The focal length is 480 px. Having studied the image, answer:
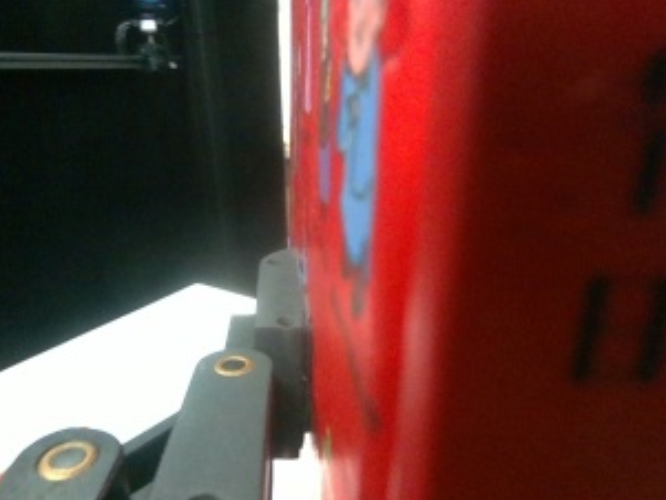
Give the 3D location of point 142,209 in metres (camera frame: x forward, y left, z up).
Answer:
(1.451, 0.595, 0.128)

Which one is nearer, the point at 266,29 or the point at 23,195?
the point at 23,195

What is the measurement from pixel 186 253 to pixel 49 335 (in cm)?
51.8

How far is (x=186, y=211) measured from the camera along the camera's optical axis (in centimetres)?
160.0

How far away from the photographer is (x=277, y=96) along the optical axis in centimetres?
154.0

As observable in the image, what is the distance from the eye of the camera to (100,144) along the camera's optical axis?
131.3 centimetres

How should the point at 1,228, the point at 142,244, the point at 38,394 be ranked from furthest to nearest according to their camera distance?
the point at 142,244 → the point at 1,228 → the point at 38,394

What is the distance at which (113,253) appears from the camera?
4.534ft

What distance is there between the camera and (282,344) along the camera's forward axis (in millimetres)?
91

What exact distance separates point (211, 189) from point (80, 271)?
506mm

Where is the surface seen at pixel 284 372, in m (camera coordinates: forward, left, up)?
(0.090, 0.009, -0.023)

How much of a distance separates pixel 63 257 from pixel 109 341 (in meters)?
0.845

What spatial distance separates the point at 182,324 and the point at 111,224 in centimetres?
91.6

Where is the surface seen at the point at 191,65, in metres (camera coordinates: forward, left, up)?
(1.489, 0.449, 0.587)

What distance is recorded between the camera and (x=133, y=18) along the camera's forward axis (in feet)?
4.410

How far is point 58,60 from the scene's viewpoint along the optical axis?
1182 millimetres

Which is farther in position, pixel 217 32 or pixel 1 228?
pixel 217 32

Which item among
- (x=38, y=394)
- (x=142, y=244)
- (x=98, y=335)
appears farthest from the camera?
(x=142, y=244)

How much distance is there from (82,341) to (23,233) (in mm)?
788

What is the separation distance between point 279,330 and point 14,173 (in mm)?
1311

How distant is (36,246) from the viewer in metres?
1.186

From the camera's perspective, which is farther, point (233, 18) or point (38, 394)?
point (233, 18)

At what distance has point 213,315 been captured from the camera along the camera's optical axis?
0.618 meters
